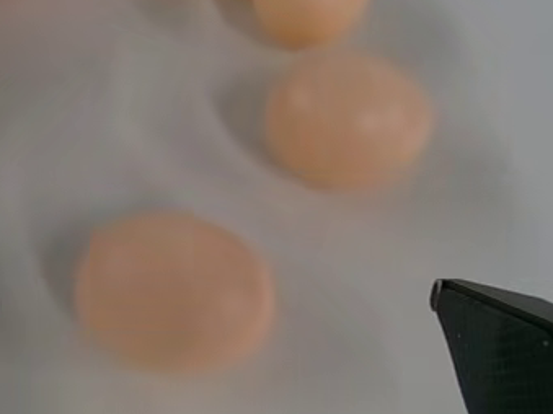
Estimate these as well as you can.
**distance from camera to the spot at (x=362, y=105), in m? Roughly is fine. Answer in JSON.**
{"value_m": 0.18}

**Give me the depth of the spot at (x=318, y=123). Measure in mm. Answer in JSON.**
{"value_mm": 180}

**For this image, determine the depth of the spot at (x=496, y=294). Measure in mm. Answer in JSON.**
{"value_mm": 95}

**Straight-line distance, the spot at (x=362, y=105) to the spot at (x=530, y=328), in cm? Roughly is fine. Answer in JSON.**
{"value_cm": 11}

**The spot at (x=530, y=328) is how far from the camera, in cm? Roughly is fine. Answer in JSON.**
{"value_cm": 8}

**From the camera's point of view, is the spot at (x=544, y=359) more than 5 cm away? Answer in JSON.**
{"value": true}

